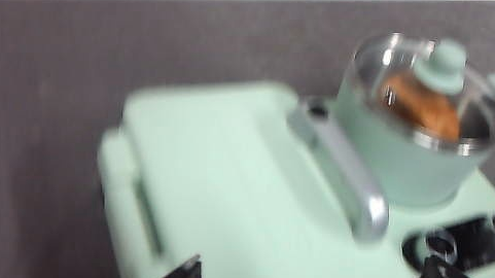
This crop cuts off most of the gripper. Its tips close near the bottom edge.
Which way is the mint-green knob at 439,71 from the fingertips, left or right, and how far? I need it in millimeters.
right 111 mm
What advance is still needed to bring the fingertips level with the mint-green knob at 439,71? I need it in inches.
~12.2 in
